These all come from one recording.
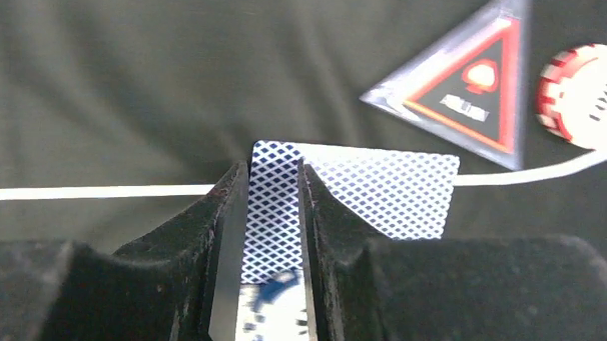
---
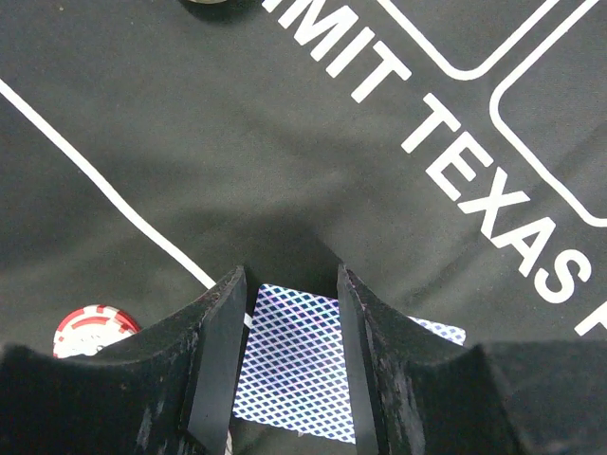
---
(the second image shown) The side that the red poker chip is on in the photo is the left.
